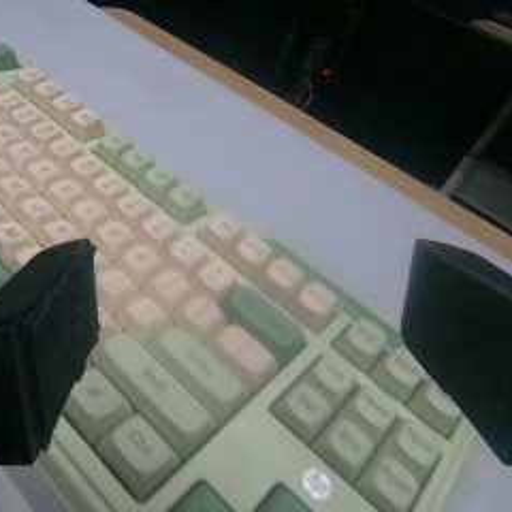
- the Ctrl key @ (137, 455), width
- 2.1 centimeters
